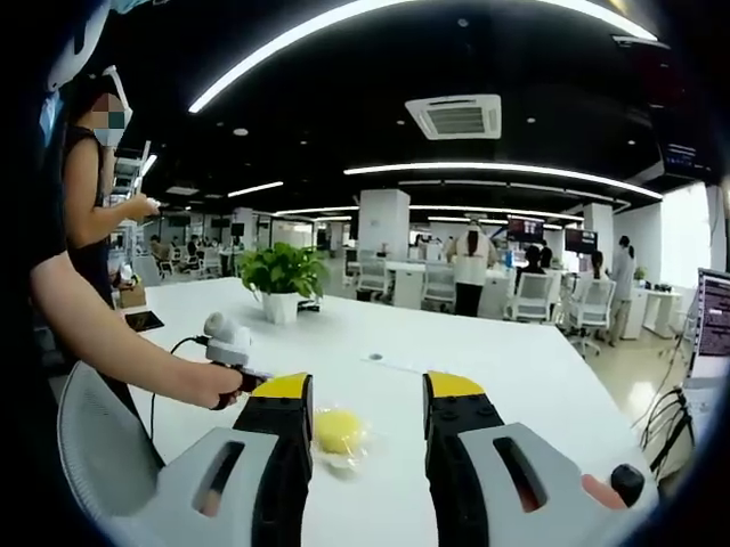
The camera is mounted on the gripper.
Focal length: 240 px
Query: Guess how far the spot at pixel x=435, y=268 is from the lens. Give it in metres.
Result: 3.29
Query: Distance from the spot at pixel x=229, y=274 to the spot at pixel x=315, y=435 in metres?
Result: 5.72
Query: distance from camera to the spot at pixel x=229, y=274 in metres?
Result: 5.07
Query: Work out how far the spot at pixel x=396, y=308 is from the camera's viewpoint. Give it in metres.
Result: 1.22
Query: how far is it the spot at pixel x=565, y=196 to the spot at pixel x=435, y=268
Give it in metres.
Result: 4.45
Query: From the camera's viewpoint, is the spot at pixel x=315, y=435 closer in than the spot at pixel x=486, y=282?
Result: yes
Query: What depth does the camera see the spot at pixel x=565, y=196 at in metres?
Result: 4.26
